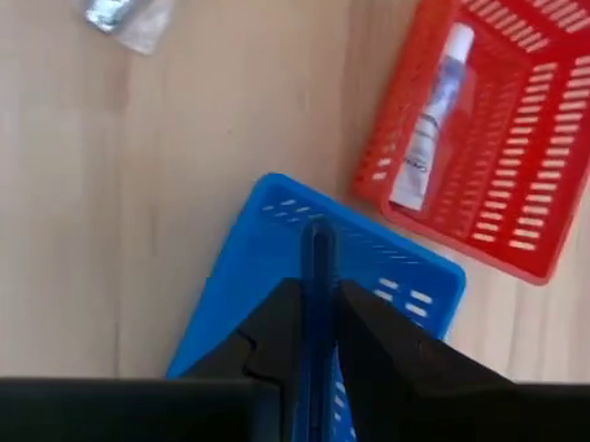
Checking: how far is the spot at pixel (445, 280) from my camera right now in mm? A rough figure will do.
Approximately 200 mm.
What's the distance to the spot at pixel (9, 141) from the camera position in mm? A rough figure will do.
Approximately 179 mm.
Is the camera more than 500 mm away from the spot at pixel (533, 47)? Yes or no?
No.
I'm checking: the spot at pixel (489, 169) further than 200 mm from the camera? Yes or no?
Yes.
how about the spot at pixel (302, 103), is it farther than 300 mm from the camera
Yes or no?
No.
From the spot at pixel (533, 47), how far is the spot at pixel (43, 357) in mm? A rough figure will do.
Approximately 318 mm.
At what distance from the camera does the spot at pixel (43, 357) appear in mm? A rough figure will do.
Approximately 190 mm.
